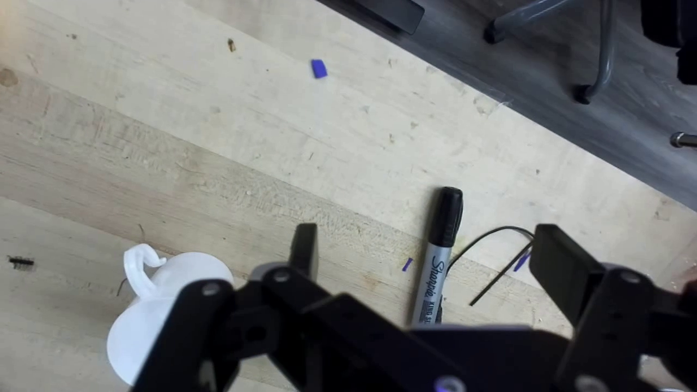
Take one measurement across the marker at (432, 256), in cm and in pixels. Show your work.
True size ≈ 2.3 cm
Edge pixels: (423, 254), (449, 260)
Apparent size = √((449 - 423)² + (260 - 254)²) = 27 px
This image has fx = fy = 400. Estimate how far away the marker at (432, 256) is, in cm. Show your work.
Depth = focal length × true size / apparent size = 400 × 2.3 / 27 = 34.1 cm
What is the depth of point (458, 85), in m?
0.33
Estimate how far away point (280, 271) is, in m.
0.12
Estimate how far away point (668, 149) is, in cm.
150.1
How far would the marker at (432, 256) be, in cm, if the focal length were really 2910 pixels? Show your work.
Depth = focal length × true size / apparent size = 2910 × 2.3 / 27 = 247.9 cm
